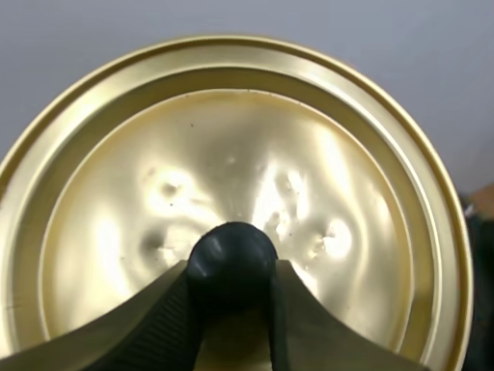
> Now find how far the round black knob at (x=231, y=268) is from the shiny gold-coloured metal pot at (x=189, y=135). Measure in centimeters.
About 5.9 cm apart.
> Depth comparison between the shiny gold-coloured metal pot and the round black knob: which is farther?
Looks like the shiny gold-coloured metal pot.
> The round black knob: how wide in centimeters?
2.7 cm, roughly.
